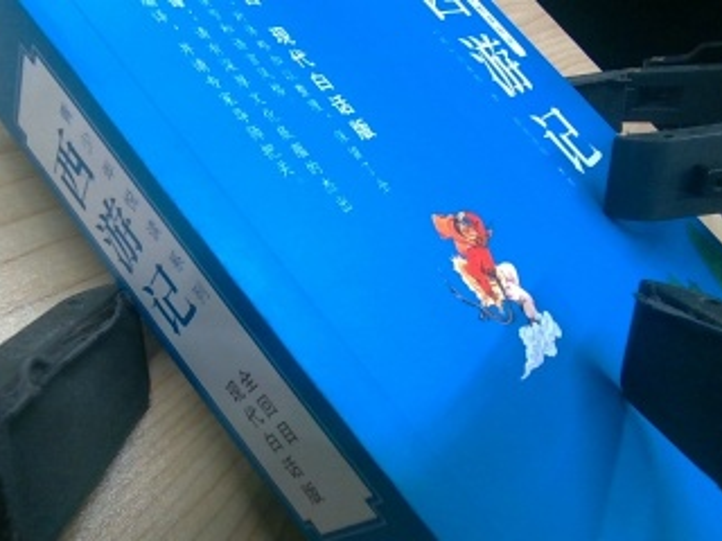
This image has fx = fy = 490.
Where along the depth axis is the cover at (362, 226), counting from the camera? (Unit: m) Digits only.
0.081

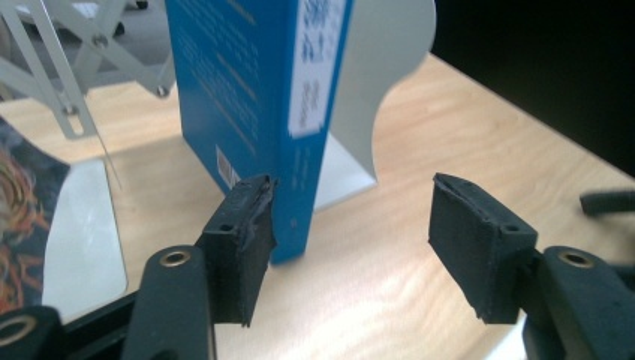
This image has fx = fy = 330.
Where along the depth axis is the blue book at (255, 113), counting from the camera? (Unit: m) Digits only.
0.174

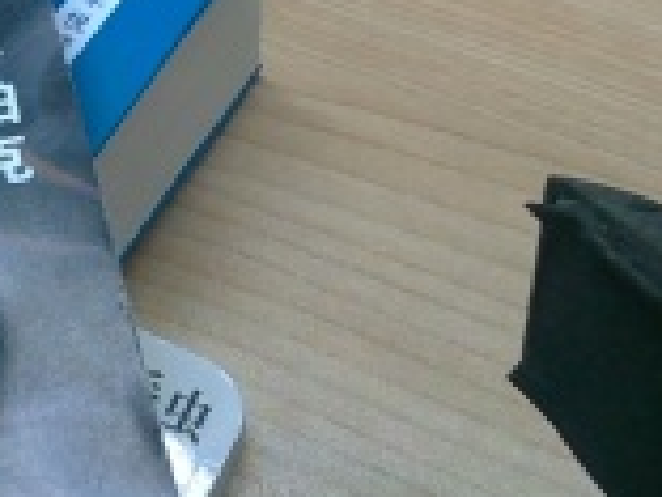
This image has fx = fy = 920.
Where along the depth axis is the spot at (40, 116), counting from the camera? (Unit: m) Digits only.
0.103

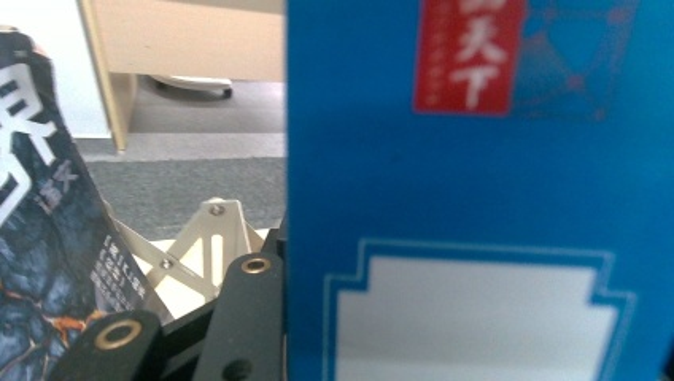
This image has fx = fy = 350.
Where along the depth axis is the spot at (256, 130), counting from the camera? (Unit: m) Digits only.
1.707

